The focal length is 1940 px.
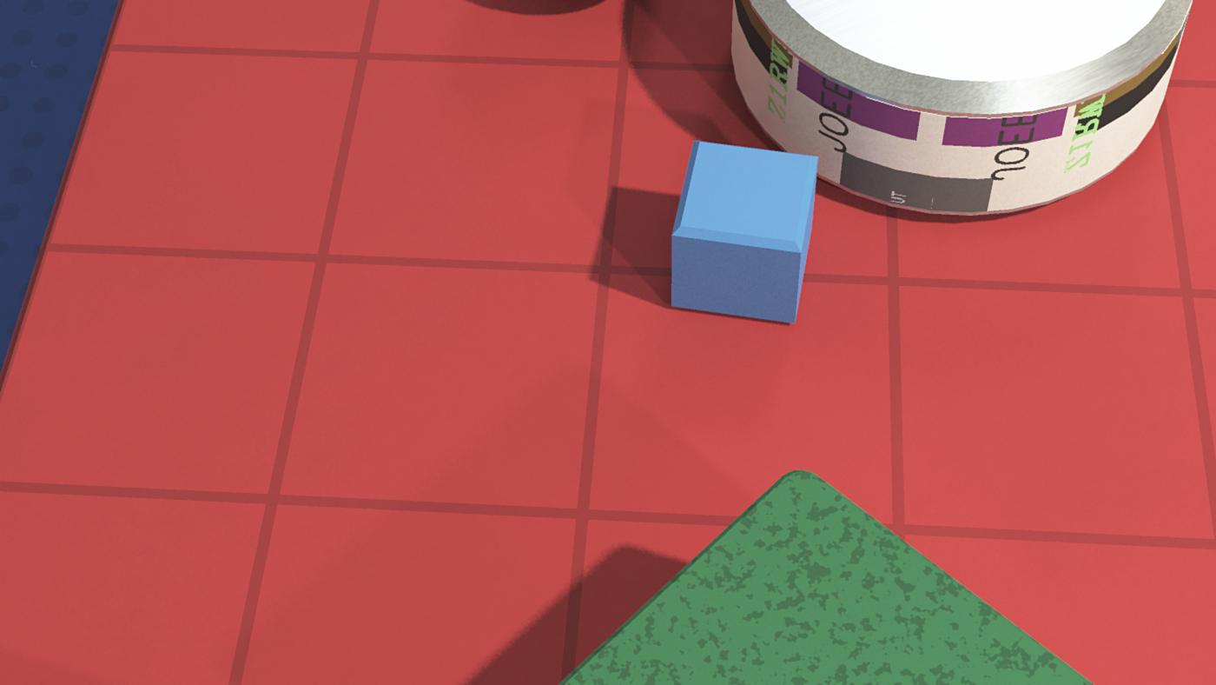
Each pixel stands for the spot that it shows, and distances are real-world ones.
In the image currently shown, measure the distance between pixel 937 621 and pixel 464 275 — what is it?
12.5 centimetres

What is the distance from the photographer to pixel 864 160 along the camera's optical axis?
1.160 feet

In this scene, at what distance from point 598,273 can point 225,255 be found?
0.229 feet

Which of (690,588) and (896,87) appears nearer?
(690,588)

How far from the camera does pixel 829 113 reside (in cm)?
35.0

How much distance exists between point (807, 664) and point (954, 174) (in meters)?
0.12

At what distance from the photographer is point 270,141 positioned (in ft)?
1.24

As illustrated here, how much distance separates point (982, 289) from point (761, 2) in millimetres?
66

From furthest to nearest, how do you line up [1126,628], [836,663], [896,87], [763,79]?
[763,79], [896,87], [1126,628], [836,663]

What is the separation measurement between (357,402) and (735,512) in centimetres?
7.0

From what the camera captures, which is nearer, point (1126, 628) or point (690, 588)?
point (690, 588)

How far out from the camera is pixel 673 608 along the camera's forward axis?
0.27m

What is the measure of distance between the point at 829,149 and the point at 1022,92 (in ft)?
0.12

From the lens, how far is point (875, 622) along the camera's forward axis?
0.27m

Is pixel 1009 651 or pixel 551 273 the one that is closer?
pixel 1009 651

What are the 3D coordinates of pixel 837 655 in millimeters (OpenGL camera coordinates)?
(32, -43, -267)

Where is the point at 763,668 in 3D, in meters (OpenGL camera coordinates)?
(0.021, -0.045, -0.266)

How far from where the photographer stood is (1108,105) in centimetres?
34.4

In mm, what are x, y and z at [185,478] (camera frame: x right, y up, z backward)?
(-72, -23, -333)

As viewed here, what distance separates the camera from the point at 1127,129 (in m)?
0.36

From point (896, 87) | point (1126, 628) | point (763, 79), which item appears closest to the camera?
point (1126, 628)

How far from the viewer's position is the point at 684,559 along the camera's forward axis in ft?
1.05

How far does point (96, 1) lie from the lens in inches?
54.74
